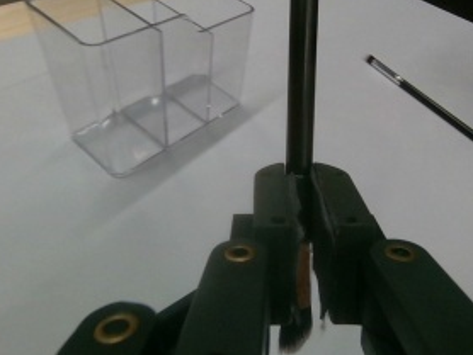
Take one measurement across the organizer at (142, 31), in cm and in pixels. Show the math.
Real size ≈ 13.4 cm
Edge pixels: (56, 92), (248, 28)
Apparent size = √((248 − 56)² + (92 − 28)²) = 202 px
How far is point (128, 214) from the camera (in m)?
0.234
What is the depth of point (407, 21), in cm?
48.3
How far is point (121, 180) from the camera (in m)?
0.250
